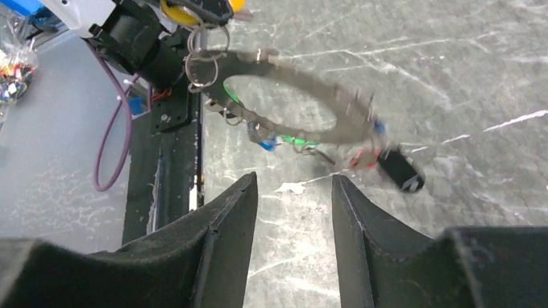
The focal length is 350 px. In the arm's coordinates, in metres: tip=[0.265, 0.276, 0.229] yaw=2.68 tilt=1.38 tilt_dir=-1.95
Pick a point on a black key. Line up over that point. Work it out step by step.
Black key: pixel (405, 181)
Where the gripper would land: (389, 260)
Error right in the image ≈ 0.025 m
Error up in the image ≈ 0.071 m
Image right, in the arm's axes = (cos(yaw), sin(yaw)) = (cos(2.68), sin(2.68)) = (-0.895, 0.445)
Image up, in the arm's axes = (-sin(yaw), cos(yaw)) = (-0.445, -0.895)
Move = error right · image right + error up · image up = 0.025 · (-0.895, 0.445) + 0.071 · (-0.445, -0.895) = (-0.054, -0.052) m
New position = tip + move = (0.265, 0.276) + (-0.054, -0.052) = (0.211, 0.224) m
Length of the move = √((-0.054)² + (-0.052)²) = 0.075 m
Lined up before moving (within 0.02 m)? 0.075 ≥ 0.02, so no
